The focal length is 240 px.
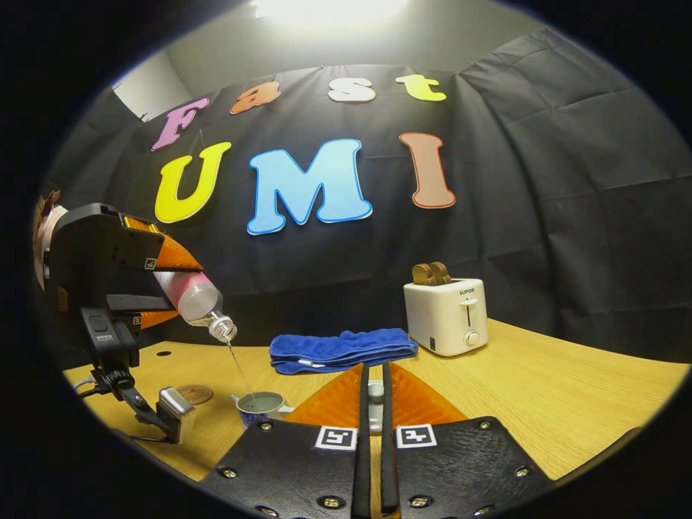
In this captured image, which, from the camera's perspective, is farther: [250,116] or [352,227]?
[250,116]

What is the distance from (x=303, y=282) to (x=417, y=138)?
69.1cm

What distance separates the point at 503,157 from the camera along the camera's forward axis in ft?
1.904

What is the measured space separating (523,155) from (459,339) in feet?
2.212

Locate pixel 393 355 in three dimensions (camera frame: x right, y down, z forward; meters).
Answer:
(0.097, 0.232, 0.443)

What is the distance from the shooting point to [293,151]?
0.706 metres

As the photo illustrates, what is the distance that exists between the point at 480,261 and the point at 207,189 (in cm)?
95.1

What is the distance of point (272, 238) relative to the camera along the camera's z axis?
66.1 centimetres

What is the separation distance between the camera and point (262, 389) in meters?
0.341

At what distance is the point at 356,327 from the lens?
637 millimetres

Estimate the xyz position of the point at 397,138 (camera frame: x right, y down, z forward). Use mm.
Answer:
(170, -493, 707)

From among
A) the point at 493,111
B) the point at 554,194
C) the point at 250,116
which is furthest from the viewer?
the point at 250,116

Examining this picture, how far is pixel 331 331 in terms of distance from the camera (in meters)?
0.637

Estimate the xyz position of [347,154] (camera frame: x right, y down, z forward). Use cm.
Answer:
(-0.3, -39.3, 69.2)

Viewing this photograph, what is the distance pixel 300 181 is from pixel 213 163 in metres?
0.374

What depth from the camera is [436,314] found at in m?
0.406

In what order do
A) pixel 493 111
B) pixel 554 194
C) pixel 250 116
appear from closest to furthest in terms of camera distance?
pixel 554 194 → pixel 493 111 → pixel 250 116

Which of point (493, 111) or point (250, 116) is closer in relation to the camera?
point (493, 111)

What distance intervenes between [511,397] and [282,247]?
2.164ft

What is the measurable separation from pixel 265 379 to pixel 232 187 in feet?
2.174

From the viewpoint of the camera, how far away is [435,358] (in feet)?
1.320

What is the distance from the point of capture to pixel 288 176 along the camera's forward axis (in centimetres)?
68.5
